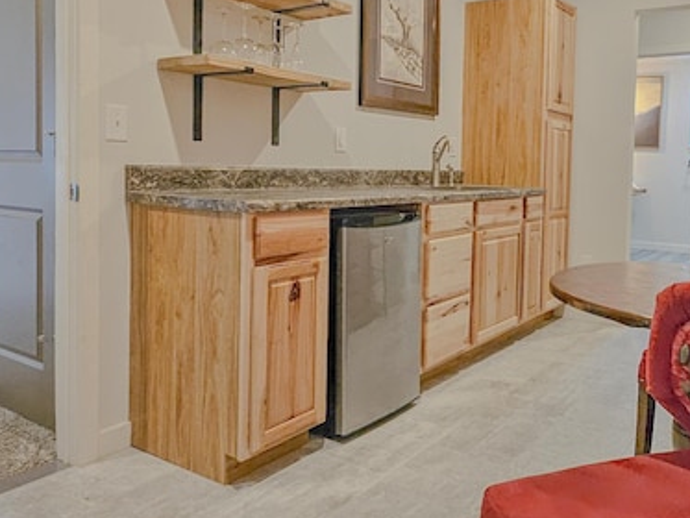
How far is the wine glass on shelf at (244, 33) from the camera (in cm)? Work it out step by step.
Edge pixels: (242, 7), (246, 59)
Physical span ≈ 21.5 cm
Apparent span = √((246 − 242)² + (59 − 7)²) = 52 px
Focal length ≈ 620 px
Depth = focal length × physical span ÷ apparent span = 620 × 21.5 ÷ 52 = 256.3 cm
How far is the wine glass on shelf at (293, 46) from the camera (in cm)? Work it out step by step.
Edge pixels: (296, 21), (291, 68)
Physical span ≈ 21.7 cm
Apparent span = √((296 − 291)² + (68 − 21)²) = 47 px
Depth = focal length × physical span ÷ apparent span = 620 × 21.7 ÷ 47 = 286.3 cm
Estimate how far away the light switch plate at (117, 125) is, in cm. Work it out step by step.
Edge pixels: (116, 104), (116, 142)
Physical span ≈ 13.1 cm
Apparent span = 142 − 104 = 38 px
Depth = focal length × physical span ÷ apparent span = 620 × 13.1 ÷ 38 = 213.7 cm
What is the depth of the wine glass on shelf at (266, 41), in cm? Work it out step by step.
Edge pixels: (267, 12), (271, 64)
Physical span ≈ 22.2 cm
Apparent span = √((271 − 267)² + (64 − 12)²) = 52 px
Depth = focal length × physical span ÷ apparent span = 620 × 22.2 ÷ 52 = 264.7 cm
